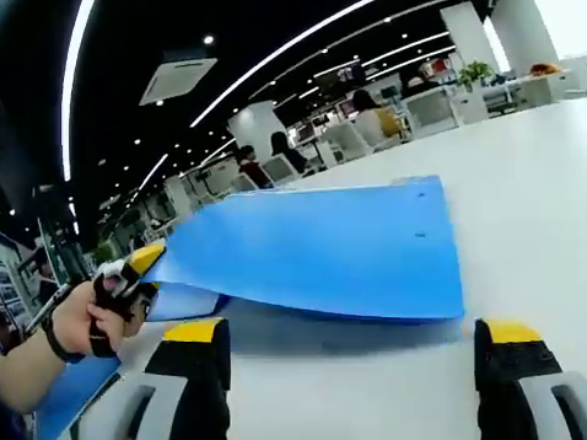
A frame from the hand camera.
Q1. From where this photo was taken, how far away is the point at <359, 304>?
A1. 0.14 m

Q2. what's the real distance the point at <159, 75> to the point at <337, 358>
A2. 3.67 m

Q3. The point at <466, 384> — depth?
A3. 0.08 m

Q4. I'd like to know the distance between the point at <436, 95> and the point at <359, 304>.
A4. 2.32 m

Q5. camera to the point at <337, 358> longer than camera to the point at <246, 181>?
A5. nope

Q6. Quick one: depth of the point at <436, 95>?
A6. 1.80 m

